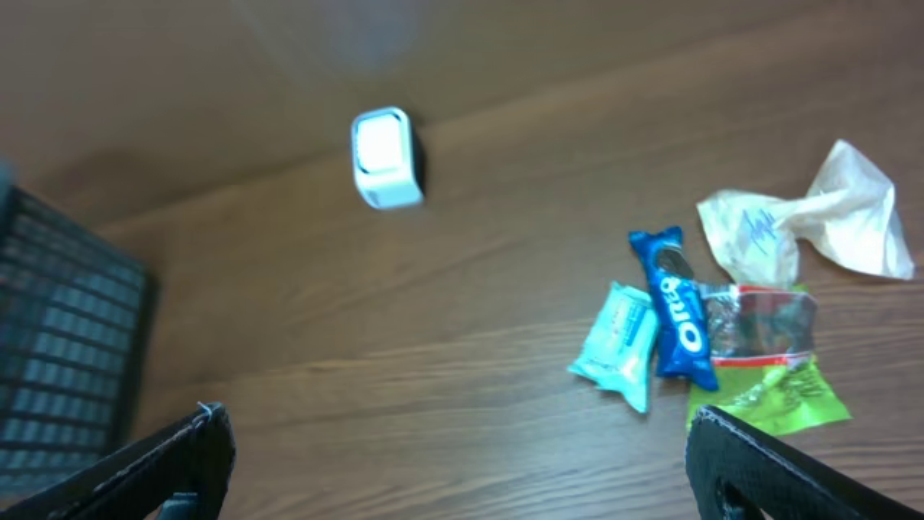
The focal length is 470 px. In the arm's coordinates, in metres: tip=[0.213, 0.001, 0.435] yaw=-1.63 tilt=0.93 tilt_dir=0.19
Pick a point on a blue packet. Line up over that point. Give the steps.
Blue packet: at (672, 283)
Where the gripper would land: (598, 476)
Offset right in the image: about 0.098 m
Offset up in the image: about 0.180 m
Image right, in the arm's axes = (cos(yaw), sin(yaw)) = (cos(-1.63), sin(-1.63)) = (-0.059, -0.998)
Image up, in the arm's axes = (-sin(yaw), cos(yaw)) = (0.998, -0.059)
Move = offset right * image right + offset up * image up = 0.098 * (-0.059, -0.998) + 0.180 * (0.998, -0.059) = (0.174, -0.108) m
New position = tip + move = (0.213, 0.001) + (0.174, -0.108) = (0.387, -0.107) m
Distance to move = sqrt(0.174^2 + (-0.108)^2) = 0.205 m
Lined up before moving (within 0.02 m)? 0.205 >= 0.02, so no
